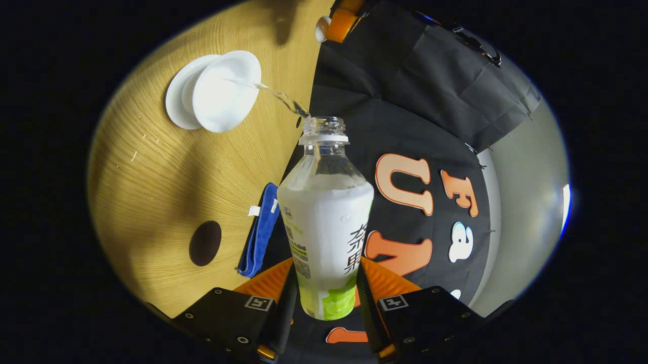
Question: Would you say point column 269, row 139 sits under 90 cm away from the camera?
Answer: yes

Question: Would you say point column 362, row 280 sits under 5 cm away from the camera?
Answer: no

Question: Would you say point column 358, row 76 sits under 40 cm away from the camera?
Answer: no

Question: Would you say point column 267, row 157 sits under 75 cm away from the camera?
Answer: yes

